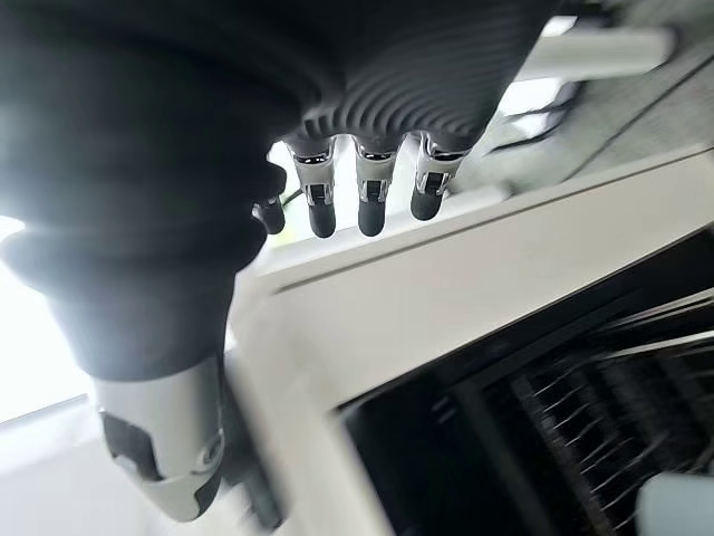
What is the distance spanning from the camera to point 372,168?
0.152 m

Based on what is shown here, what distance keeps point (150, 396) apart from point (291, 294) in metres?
0.187

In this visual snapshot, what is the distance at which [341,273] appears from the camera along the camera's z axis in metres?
0.273

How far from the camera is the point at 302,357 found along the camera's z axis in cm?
24.0

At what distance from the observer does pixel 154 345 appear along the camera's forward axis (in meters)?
0.061

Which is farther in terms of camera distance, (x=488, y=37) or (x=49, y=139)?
(x=488, y=37)

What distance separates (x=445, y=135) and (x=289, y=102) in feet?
0.198

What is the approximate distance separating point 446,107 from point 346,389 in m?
0.197

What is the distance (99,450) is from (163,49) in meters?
0.835

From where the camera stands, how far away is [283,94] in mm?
56

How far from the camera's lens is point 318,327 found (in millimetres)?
252

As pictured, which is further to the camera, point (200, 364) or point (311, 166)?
point (311, 166)

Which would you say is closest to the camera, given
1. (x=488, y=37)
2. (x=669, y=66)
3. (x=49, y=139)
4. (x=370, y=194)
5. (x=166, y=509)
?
(x=49, y=139)

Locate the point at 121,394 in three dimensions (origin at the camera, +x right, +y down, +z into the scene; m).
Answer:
(-0.041, 0.020, 0.065)

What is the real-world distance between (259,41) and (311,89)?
1.5cm

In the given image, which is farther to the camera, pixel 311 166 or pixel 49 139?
pixel 311 166

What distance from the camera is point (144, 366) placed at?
63 millimetres

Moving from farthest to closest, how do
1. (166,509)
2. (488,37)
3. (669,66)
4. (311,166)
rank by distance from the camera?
(669,66) → (311,166) → (166,509) → (488,37)

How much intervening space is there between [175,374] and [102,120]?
1.75 inches

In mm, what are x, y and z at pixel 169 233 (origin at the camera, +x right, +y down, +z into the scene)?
(-25, -8, 51)

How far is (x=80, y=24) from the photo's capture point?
3.5cm

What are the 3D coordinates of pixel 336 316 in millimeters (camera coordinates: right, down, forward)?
(-3, 22, 260)

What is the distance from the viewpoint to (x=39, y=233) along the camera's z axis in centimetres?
4.7
